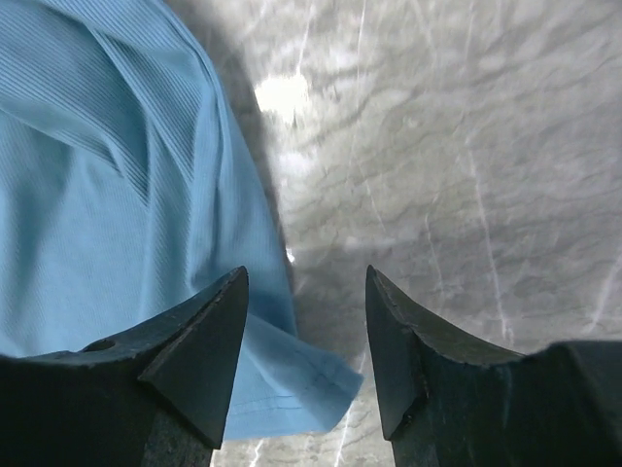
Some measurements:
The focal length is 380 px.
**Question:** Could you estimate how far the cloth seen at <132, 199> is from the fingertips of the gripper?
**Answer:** Approximately 101 mm.

